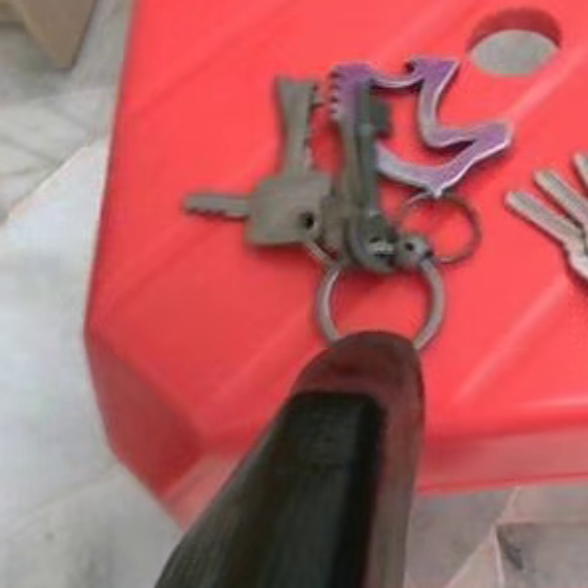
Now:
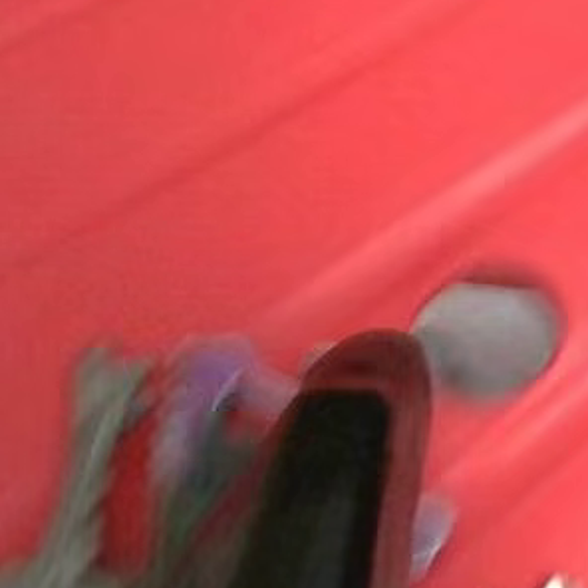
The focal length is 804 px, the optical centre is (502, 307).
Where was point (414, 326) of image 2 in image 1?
[469, 42]
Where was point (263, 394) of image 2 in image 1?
[387, 86]
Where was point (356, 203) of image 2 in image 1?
out of view
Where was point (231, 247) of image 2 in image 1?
[347, 21]
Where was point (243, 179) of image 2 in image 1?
out of view
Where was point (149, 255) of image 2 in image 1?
[300, 33]
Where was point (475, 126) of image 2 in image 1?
out of view
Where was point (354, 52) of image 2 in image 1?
out of view
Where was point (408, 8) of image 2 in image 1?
out of view
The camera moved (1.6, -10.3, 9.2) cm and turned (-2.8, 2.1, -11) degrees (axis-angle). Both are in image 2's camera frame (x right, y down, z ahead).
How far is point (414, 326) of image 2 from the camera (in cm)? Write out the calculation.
Match in image 1: (469, 42)
Lens distortion: small
With the camera's turn undone = (469, 42) rotated by (2.8, -2.1, 11) degrees = (495, -7)
Disparity in y = -7 - 326 = -333 px
Pixels from centre = -7 - 307 = -314 px
Depth = (focal length * move down - pixels from centre * move ahead) / disparity = (804 * (-10.3) - (-314) * 9.2) / (-333) = (-8281.2 - (-2888.8)) / (-333) = -5392.4 / (-333) = 16.2 cm
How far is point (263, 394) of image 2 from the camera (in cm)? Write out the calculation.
Match in image 1: (387, 86)
Lens distortion: small
With the camera's turn undone = (387, 86) rotated by (2.8, -2.1, 11) degrees = (404, 21)
Disparity in y = 21 - 394 = -373 px
Pixels from centre = 21 - 307 = -286 px
Depth = (focal length * move down - pixels from centre * move ahead) / disparity = (804 * (-10.3) - (-286) * 9.2) / (-373) = (-8281.2 - (-2631.2)) / (-373) = -5650 / (-373) = 15.1 cm
